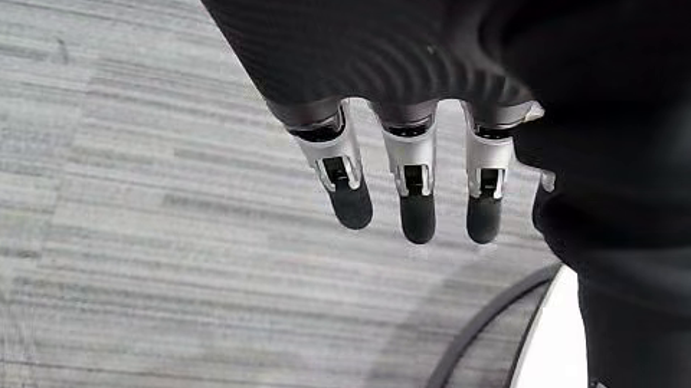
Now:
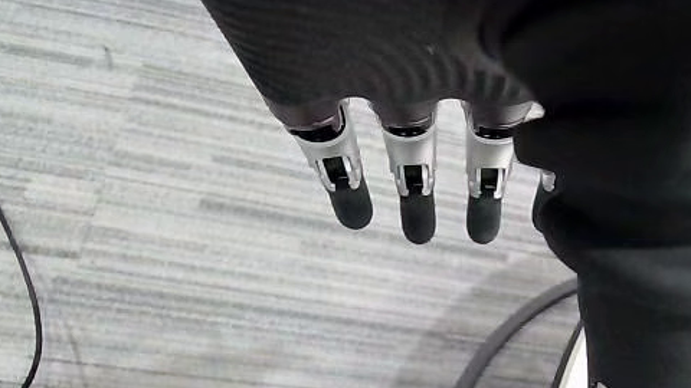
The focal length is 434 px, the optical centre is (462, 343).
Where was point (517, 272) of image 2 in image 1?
[489, 263]
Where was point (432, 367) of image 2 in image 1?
[406, 359]
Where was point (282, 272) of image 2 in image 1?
[251, 267]
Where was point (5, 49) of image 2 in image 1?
out of view
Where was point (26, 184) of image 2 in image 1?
out of view
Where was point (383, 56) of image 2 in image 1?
on the gripper
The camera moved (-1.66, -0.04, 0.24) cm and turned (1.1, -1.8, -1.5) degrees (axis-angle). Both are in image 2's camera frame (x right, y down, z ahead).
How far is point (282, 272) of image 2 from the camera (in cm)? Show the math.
Match in image 1: (251, 267)
Lens distortion: small
With the camera's turn undone = (251, 267) rotated by (-1.1, 1.8, 1.5) degrees = (270, 271)
Disparity in x = 270 - 282 = -12 px
Pixels from centre = 270 - 462 = -192 px
Depth = (focal length * move right - pixels from centre * move ahead) / disparity = (434 * (-1.66) - (-192) * 0.24) / (-12) = (-720.44 - (-46.08)) / (-12) = -674.36 / (-12) = 56.2 cm
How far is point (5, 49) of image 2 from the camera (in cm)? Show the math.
Match in image 1: out of view, so can't triangulate
Depth ~ 58.3 cm
